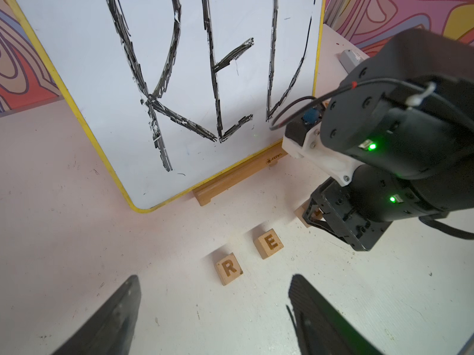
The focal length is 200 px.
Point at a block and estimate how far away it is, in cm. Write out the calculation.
Position in the image: (228, 269)
Edges: (218, 275), (238, 263)
Size in the image = √((238 − 218)² + (275 − 263)²) = 23 px
Actual size ≈ 3.2 cm
Depth = focal length × actual size / size in the image = 200 × 3.2 / 23 = 27.8 cm
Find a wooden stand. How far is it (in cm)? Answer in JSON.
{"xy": [213, 188], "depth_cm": 32.1}
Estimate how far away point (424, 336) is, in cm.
28.3
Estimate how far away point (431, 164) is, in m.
0.121
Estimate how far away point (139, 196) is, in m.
0.270
